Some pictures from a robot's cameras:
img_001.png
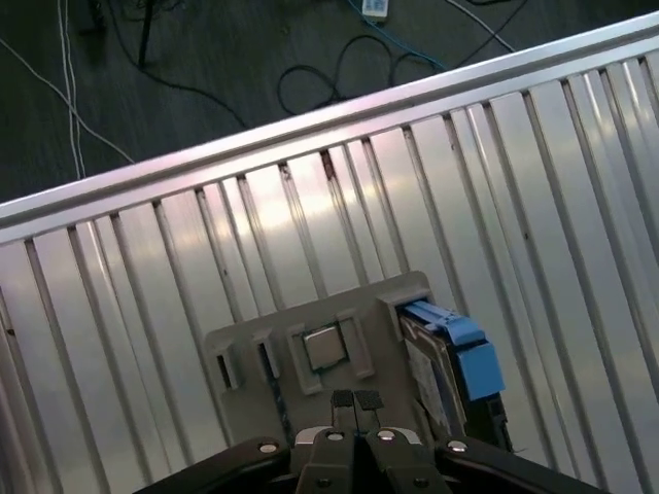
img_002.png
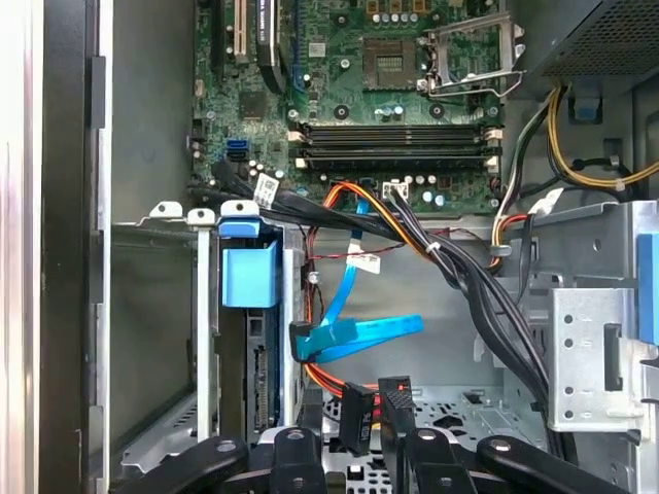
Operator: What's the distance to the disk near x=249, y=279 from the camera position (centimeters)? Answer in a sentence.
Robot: The depth is 18.3 cm.
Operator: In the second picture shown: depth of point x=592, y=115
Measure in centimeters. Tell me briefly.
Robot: Maybe 32.3 cm.
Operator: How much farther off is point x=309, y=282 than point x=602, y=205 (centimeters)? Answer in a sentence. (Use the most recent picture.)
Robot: Point x=309, y=282 is farther by 7.8 cm.
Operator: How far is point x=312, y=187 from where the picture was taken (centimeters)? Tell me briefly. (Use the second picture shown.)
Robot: Estimated at 32.3 cm.
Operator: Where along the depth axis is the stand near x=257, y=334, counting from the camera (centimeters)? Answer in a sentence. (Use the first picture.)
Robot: It's roughly 35.9 cm from the lens.
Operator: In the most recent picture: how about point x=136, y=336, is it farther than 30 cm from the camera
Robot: No
